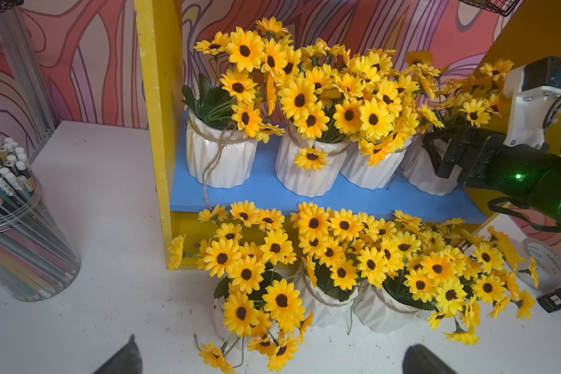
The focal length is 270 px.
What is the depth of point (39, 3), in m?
0.467
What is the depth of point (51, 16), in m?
0.481
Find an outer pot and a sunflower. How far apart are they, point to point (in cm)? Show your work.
Outer pot: pixel (304, 182), depth ≈ 35.3 cm
Sunflower: pixel (283, 305), depth ≈ 25.4 cm
Gap across the image ≈ 12.2 cm
Depth gap = 35.3 - 25.4 = 9.9 cm
Straight-line distance = sqrt(gap across the image^2 + depth gap^2) = sqrt(12.2^2 + 9.9^2) = 15.7 cm
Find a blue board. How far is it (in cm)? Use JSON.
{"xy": [262, 188], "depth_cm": 36.5}
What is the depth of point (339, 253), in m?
0.328
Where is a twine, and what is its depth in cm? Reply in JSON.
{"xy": [222, 140], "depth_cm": 29.9}
